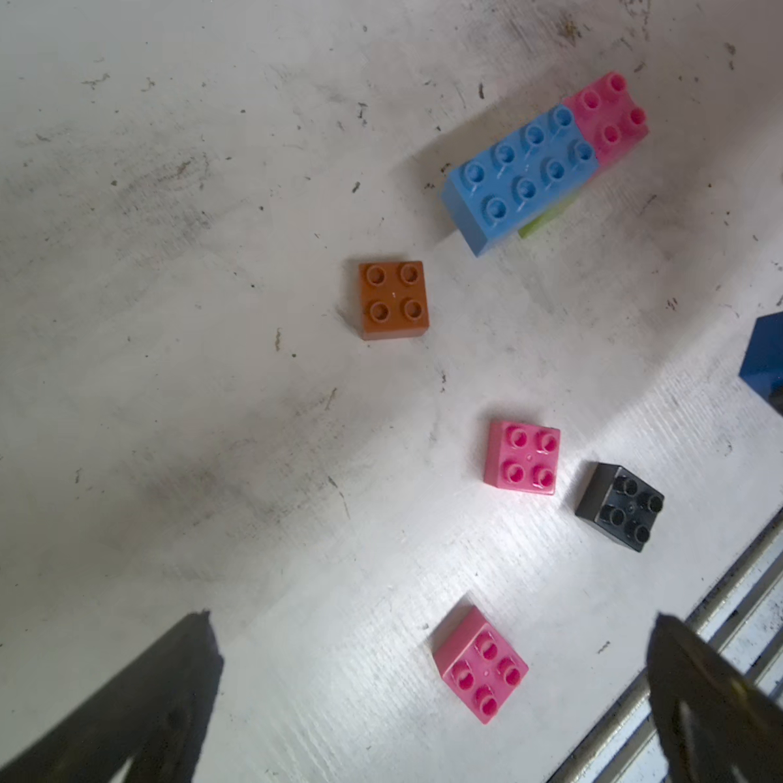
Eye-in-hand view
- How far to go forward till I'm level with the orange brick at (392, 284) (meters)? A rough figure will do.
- Roughly 0.15 m ahead of the tips.
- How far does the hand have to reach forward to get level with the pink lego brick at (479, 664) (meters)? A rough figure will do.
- Still 0.07 m.
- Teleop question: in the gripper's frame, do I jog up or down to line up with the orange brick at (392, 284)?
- For pointing at the orange brick at (392, 284), the required vertical shift in the tool frame is up.
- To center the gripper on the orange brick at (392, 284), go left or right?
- Confirmed: left.
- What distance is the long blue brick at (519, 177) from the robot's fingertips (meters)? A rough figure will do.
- About 0.16 m straight-line.
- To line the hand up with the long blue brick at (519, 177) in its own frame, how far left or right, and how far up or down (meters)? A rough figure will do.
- Aligning the claw with the long blue brick at (519, 177) in gripper coordinates takes 0.04 m to the right and 0.08 m up.
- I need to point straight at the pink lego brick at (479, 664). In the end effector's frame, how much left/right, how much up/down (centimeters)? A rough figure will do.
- The gripper should go 2 cm to the right and 11 cm down.
